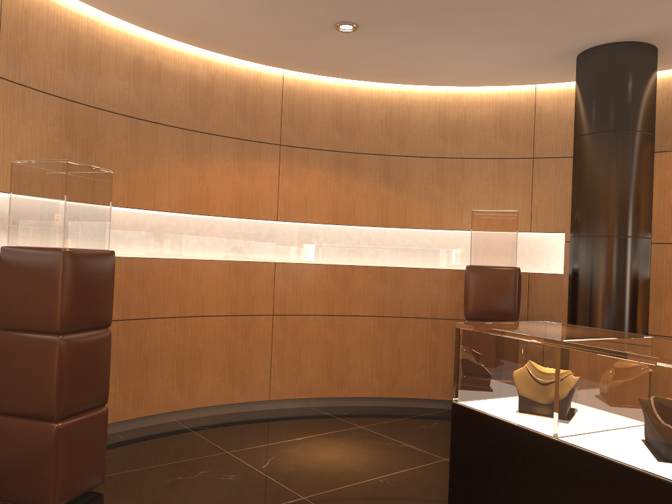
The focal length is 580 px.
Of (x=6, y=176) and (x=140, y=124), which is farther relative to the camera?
(x=140, y=124)

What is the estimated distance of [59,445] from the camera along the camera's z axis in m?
3.26

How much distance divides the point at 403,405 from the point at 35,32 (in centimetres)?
465

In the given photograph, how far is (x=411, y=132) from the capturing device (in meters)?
6.03

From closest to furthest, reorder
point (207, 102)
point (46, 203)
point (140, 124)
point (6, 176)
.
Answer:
point (46, 203)
point (6, 176)
point (140, 124)
point (207, 102)

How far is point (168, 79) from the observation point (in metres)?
5.03

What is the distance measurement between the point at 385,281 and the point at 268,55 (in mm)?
2478

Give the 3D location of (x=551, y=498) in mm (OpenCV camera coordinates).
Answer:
(816, 933, 2204)

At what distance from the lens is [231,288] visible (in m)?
5.46

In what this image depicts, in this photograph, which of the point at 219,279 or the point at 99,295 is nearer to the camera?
the point at 99,295

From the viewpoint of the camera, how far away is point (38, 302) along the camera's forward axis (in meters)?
3.27

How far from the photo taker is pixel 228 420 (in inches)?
207

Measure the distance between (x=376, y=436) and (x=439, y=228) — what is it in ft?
7.29

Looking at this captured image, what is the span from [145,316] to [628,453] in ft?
12.9

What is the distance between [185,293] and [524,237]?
3.35 metres

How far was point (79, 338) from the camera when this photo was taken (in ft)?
11.1

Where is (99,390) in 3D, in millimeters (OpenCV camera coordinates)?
(-1445, 844, 3556)

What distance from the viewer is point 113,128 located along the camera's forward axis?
465cm

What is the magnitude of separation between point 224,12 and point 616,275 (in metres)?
3.62

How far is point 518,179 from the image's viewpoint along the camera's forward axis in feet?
19.3

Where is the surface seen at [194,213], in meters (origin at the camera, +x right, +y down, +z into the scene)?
(-1.27, -0.34, 5.23)

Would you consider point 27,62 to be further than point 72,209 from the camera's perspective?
Yes

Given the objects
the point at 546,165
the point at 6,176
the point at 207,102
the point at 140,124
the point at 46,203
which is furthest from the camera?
the point at 546,165
